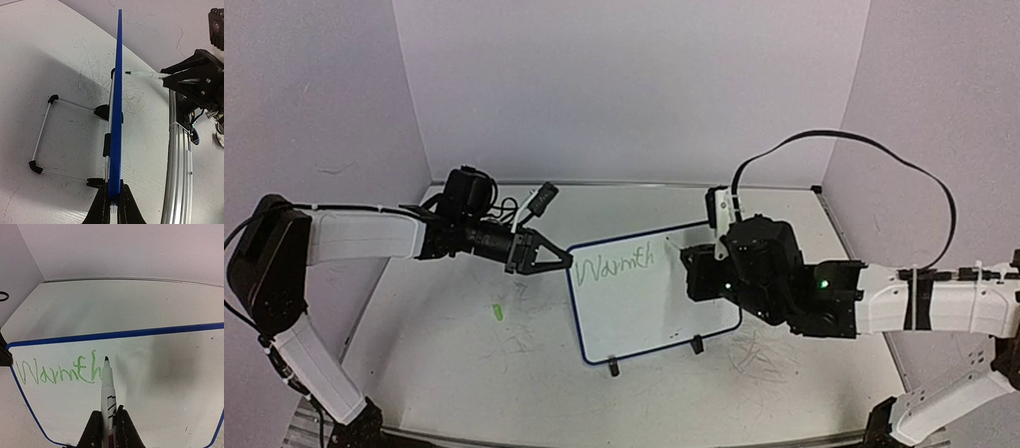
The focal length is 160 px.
In the left-right direction, the marker at (145, 75) is displaced from the claw by 0.037 metres to the right.
Depth-wise, along the approach, the marker at (145, 75) lies in front of the fingers by 0.135 metres.
